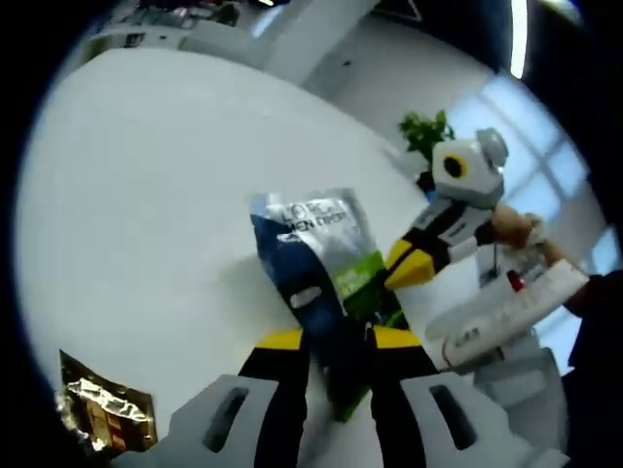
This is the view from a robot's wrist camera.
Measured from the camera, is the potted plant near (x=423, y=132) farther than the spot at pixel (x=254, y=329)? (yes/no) yes
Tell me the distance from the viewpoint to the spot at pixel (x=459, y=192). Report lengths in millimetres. 181 mm
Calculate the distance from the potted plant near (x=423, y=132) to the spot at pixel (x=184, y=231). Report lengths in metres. 0.985 m
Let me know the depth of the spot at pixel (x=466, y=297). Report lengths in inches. 16.4 in
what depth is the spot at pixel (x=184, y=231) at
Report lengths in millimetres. 114 mm
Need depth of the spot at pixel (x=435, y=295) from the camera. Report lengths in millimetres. 295 mm
